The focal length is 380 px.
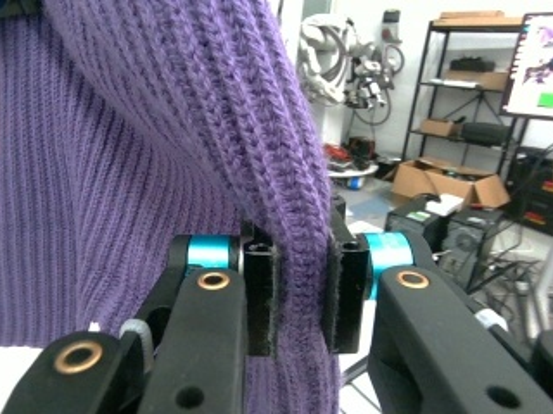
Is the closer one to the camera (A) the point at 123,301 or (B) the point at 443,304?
(B) the point at 443,304

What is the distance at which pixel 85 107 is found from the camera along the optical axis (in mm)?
152

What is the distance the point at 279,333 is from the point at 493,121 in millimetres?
3347

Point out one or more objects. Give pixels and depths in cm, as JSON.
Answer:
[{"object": "ribbed fabric", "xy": [144, 147], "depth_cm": 14.2}]

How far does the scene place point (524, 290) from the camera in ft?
5.819

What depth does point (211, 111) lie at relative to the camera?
8.4cm

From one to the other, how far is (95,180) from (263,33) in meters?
0.102

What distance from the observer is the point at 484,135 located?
2.753 m

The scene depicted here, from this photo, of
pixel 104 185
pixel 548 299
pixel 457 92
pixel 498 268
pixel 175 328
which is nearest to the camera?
pixel 175 328

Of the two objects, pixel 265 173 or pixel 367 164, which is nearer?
pixel 265 173

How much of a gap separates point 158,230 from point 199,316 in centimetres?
9.2

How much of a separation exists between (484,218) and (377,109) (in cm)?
190.4

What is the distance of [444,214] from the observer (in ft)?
5.353

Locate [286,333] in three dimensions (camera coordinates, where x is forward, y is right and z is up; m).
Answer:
(0.095, 0.002, -0.032)

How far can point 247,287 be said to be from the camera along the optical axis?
0.276 ft

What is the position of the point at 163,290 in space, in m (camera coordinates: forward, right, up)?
(0.073, -0.023, -0.017)

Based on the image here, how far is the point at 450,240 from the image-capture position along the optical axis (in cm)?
168.2

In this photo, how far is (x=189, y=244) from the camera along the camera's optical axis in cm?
8.6
